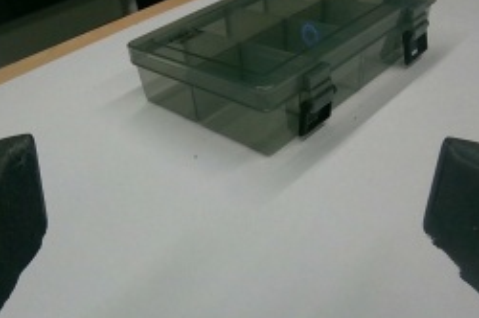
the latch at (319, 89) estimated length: 3.9 cm
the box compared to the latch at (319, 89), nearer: The latch
